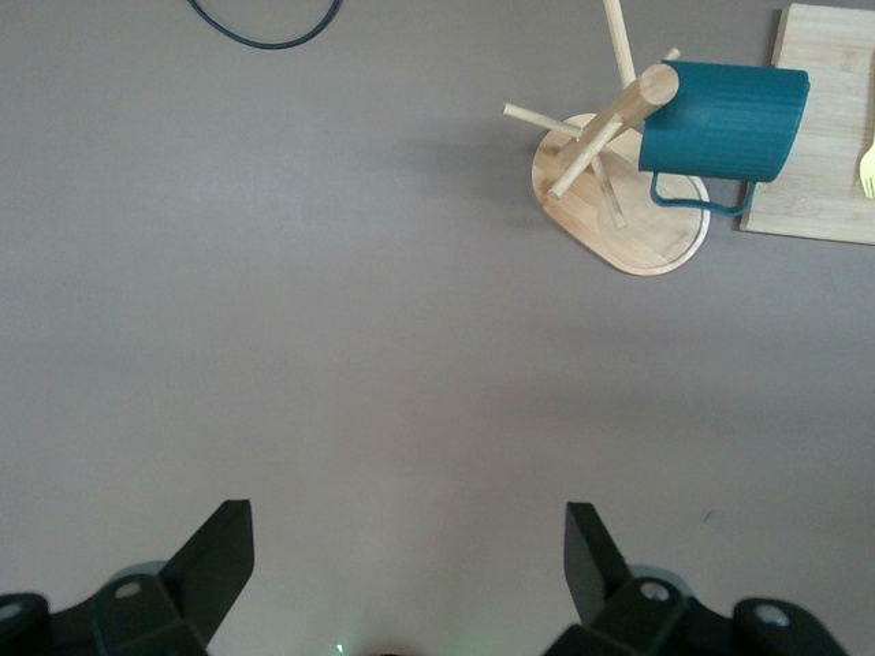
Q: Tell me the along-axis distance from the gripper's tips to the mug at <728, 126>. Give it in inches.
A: about 8.4 inches
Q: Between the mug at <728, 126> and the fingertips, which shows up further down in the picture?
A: the fingertips
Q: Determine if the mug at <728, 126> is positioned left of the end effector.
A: no
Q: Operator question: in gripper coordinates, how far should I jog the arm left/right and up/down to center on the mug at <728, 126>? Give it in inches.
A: 8.1 inches right, 7.3 inches up
